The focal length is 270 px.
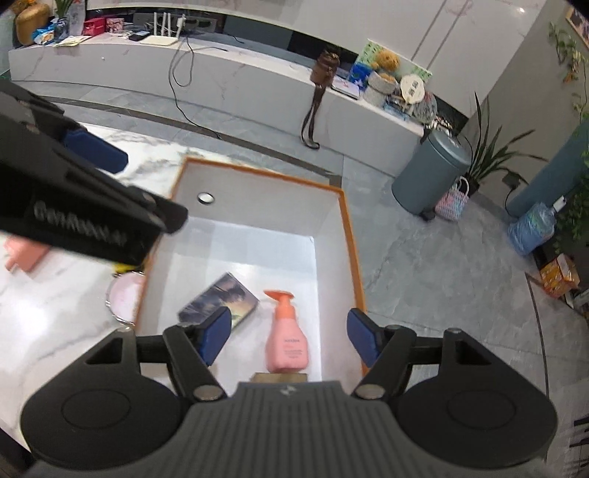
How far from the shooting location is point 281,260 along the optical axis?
0.405 meters

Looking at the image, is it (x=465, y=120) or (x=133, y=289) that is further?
(x=465, y=120)

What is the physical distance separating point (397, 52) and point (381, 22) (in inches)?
7.31

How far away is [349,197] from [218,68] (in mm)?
889

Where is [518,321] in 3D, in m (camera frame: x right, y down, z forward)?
(1.324, 0.430, 1.152)

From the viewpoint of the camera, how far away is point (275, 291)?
0.345 meters

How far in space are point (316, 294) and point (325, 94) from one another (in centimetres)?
108.7

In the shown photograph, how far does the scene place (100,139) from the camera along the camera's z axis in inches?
5.68

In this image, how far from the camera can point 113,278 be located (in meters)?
0.308

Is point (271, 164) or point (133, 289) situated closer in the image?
point (133, 289)

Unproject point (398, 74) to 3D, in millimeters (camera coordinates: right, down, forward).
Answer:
(553, -888, 1138)

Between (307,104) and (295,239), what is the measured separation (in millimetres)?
1017

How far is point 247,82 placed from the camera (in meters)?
1.146

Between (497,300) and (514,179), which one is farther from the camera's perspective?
(514,179)

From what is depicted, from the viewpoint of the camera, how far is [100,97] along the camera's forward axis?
44.82 inches

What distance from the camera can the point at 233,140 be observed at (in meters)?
1.193

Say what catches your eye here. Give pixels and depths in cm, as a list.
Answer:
- pink round compact [123, 294]: 28.9 cm
- grey bin [429, 173]: 111.6 cm
- pink pump bottle [286, 338]: 30.4 cm
- orange box [352, 257]: 30.9 cm
- illustrated card box [225, 298]: 32.6 cm

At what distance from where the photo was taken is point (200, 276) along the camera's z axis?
35.2 cm
